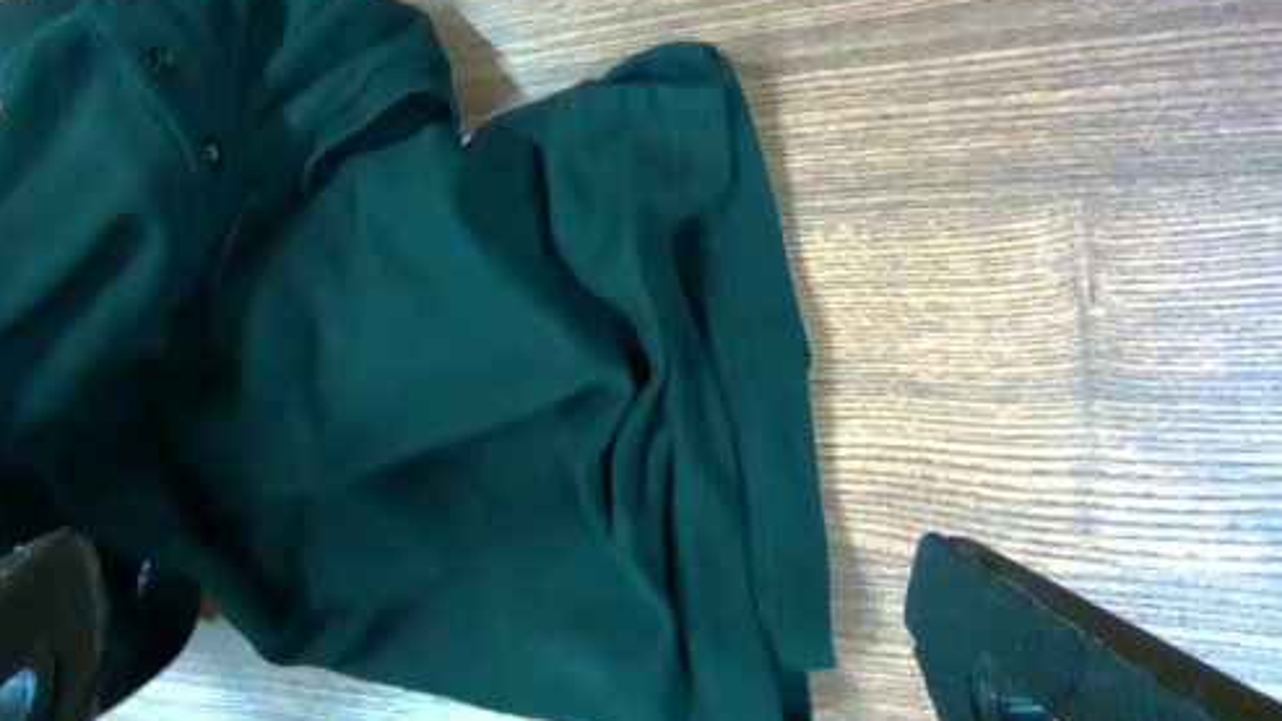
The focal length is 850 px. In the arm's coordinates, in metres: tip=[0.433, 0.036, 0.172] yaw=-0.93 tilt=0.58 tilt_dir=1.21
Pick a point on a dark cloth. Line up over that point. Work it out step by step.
Dark cloth: at (380, 360)
Spot straight below the gripper: (713, 404)
Error right in the image ≈ -0.104 m
Error up in the image ≈ 0.011 m
Image right, in the arm's axes = (cos(yaw), sin(yaw)) = (cos(-0.93), sin(-0.93)) = (0.598, -0.802)
Image up, in the arm's axes = (-sin(yaw), cos(yaw)) = (0.802, 0.598)
Move = error right × image right + error up × image up = -0.104 × (0.598, -0.802) + 0.011 × (0.802, 0.598) = (-0.053, 0.090) m
New position = tip + move = (0.433, 0.036) + (-0.053, 0.090) = (0.380, 0.126) m
Length of the move = √((-0.053)² + 0.090²) = 0.104 m
Already lined up (within 0.02 m)? 0.104 ≥ 0.02, so no
